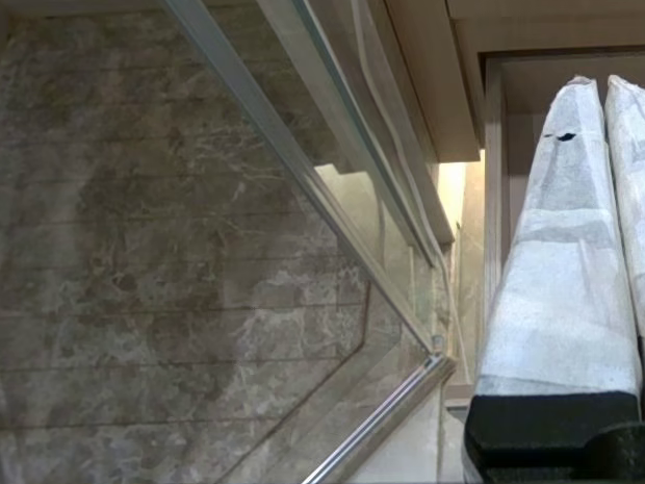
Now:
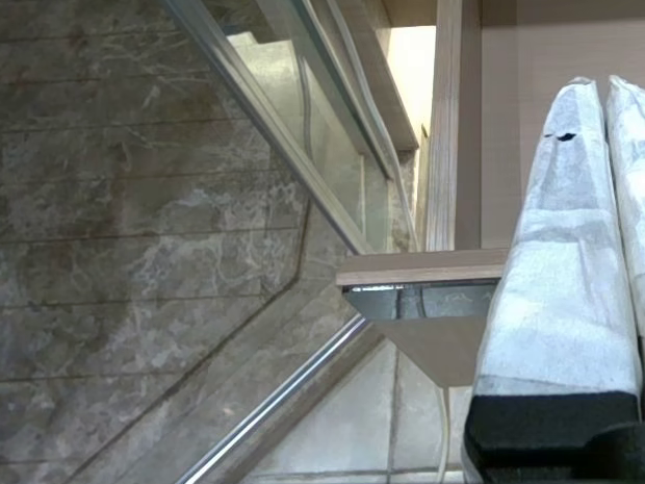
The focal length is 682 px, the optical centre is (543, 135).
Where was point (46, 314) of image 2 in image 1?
[172, 371]
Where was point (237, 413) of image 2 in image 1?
[325, 450]
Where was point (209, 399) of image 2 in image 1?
[303, 439]
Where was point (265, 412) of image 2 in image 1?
[346, 450]
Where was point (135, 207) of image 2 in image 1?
[233, 285]
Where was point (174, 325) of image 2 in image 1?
[271, 381]
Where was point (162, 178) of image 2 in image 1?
[253, 261]
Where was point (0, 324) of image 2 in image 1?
[138, 378]
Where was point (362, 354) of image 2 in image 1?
[415, 404]
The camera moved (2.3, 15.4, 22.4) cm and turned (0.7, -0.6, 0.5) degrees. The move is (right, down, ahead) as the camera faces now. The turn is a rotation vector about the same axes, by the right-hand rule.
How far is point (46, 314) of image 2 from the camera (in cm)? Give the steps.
In image 1: (172, 371)
Lens distortion: small
Corrected for the turn = (172, 371) rotated by (-0.7, 0.6, -0.5) degrees = (182, 382)
Disparity in x = 182 - 46 = 136 px
Pixels from centre = 182 - 543 = -361 px
Depth = (focal length * move right - pixels from centre * move ahead) / disparity = (682 * 2.3 - (-361) * 22.4) / 136 = (1568.6 - (-8086.4)) / 136 = 9655 / 136 = 71.0 cm
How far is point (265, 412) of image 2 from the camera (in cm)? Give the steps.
In image 1: (346, 450)
Lens distortion: small
Corrected for the turn = (346, 450) rotated by (-0.7, 0.6, -0.5) degrees = (355, 461)
Disparity in x = 355 - 265 = 90 px
Pixels from centre = 355 - 543 = -188 px
Depth = (focal length * move right - pixels from centre * move ahead) / disparity = (682 * 2.3 - (-188) * 22.4) / 90 = (1568.6 - (-4211.2)) / 90 = 5779.8 / 90 = 64.2 cm
